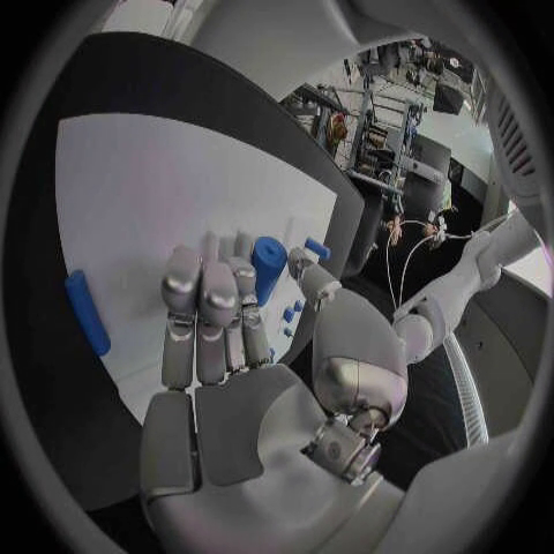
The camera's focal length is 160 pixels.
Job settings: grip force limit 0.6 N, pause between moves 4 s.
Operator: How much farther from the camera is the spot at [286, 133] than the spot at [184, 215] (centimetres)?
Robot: 4.1
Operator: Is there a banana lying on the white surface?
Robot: No, there is no banana on the white surface.
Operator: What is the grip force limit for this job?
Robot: The grip force limit is 0.6 N.
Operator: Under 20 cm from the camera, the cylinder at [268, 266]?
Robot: yes
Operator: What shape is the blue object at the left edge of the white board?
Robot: It is a long, thin rod shape.
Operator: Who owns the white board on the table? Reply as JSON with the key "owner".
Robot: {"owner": "can't tell from the photo"}
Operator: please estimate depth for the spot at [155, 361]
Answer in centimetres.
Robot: 11.8
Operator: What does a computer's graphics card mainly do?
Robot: It mainly produces the images that are shown on the screen.
